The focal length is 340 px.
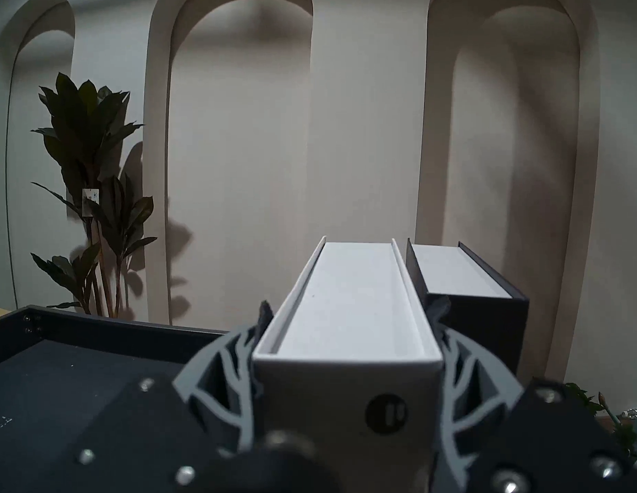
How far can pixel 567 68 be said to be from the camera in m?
1.35

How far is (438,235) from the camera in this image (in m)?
1.60

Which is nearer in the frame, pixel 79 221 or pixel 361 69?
pixel 361 69

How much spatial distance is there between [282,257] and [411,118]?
915 mm

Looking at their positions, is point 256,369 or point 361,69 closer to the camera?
point 256,369

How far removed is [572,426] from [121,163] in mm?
1885

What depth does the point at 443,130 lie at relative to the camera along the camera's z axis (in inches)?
59.57

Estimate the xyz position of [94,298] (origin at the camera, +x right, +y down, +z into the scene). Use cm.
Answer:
(-112.8, 26.2, 163.8)

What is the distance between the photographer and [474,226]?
155.9 centimetres

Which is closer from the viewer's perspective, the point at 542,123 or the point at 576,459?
the point at 576,459

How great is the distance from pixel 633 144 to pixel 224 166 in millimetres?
1942

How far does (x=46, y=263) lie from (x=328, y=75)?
1543 mm

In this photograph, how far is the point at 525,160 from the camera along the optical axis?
1467 millimetres

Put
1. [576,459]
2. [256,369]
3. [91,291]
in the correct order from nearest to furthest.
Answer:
[576,459] < [256,369] < [91,291]

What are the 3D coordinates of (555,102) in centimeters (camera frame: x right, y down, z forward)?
(113.0, -68.9, 139.5)

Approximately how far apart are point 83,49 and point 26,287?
1573 millimetres

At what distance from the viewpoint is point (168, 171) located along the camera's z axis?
5.805 feet

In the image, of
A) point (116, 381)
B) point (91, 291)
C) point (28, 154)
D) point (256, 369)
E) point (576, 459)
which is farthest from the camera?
point (28, 154)

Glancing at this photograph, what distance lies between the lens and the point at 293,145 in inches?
64.42

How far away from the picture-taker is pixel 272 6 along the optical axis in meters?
1.54

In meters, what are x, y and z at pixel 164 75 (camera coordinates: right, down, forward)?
(-0.800, -0.867, 1.636)

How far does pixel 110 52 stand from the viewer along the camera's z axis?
1510mm

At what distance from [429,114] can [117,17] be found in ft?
5.32
